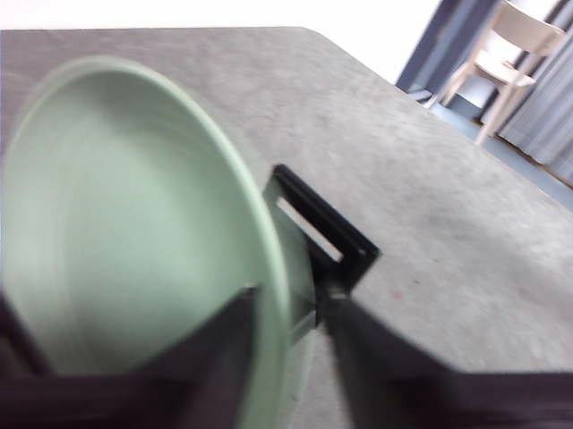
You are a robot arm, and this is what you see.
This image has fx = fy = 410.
Depth to the point at (x=427, y=230), please. Round it. Answer in a sentence.
In camera coordinates, the point at (x=427, y=230) has a depth of 20 in.
Which is closest to the camera between the point at (x=413, y=382) and the point at (x=354, y=400)? Answer in a sentence.
Measured from the camera, the closer of the point at (x=413, y=382) and the point at (x=354, y=400) is the point at (x=413, y=382).
between the point at (x=77, y=44) and the point at (x=49, y=155) which is further from camera
Answer in a sentence.
Checking the point at (x=77, y=44) against the point at (x=49, y=155), the farther from the camera turns out to be the point at (x=77, y=44).
